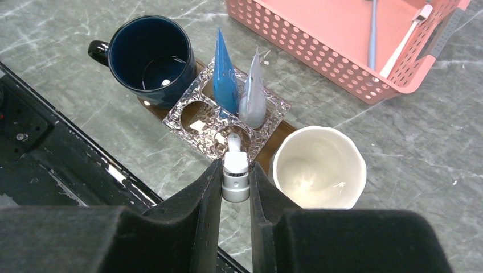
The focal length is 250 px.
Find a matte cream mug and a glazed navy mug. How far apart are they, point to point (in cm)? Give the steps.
Matte cream mug: at (319, 168), depth ≈ 29.0 cm
Glazed navy mug: at (151, 57), depth ≈ 33.3 cm
Gap across the image ≈ 25.8 cm
Depth gap = 33.3 - 29.0 = 4.3 cm
Total distance = √(gap across the image² + depth gap²) = √(25.8² + 4.3²) = 26.2 cm
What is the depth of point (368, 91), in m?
0.339
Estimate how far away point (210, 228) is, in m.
0.085
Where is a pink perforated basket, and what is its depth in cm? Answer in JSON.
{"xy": [319, 51], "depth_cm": 32.7}
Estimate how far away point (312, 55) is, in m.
0.346
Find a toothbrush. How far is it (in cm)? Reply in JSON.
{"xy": [235, 185], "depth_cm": 13.2}
